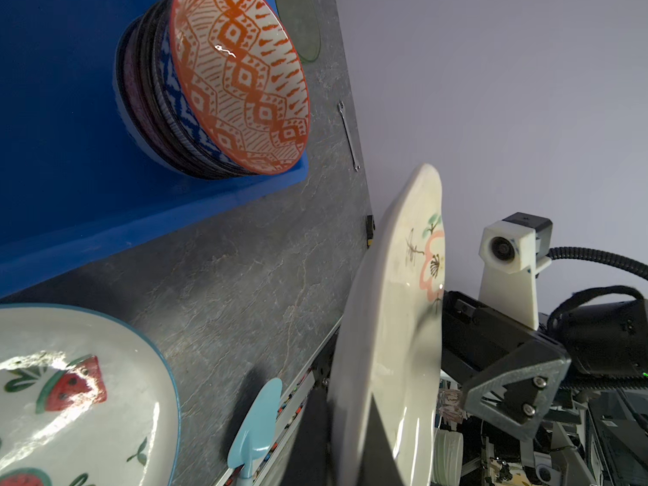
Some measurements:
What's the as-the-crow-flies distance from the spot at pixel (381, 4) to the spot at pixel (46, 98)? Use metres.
0.602 m
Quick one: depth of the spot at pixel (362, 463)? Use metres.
0.065 m
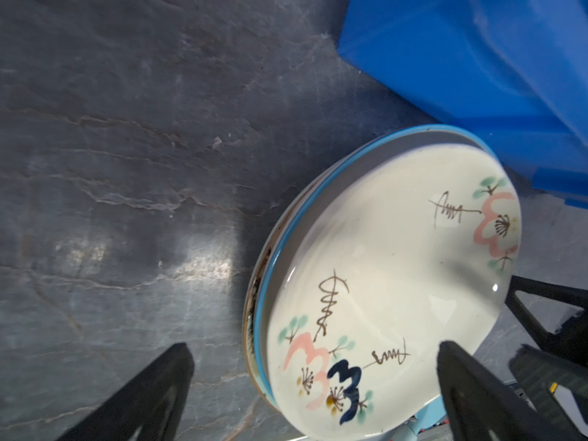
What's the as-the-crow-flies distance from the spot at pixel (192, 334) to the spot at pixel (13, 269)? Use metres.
0.082 m
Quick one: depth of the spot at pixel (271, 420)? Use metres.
0.197 m
